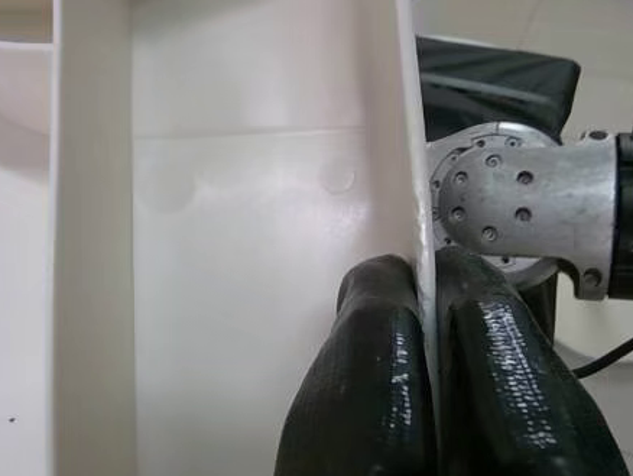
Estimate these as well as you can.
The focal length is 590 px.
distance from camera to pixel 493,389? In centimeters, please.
6.1 cm
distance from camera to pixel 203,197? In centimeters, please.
15.4 cm
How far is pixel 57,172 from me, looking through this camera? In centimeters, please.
12.0 cm
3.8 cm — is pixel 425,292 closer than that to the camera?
no
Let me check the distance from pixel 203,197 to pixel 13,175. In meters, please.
0.080 m
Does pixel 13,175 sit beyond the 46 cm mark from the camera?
no
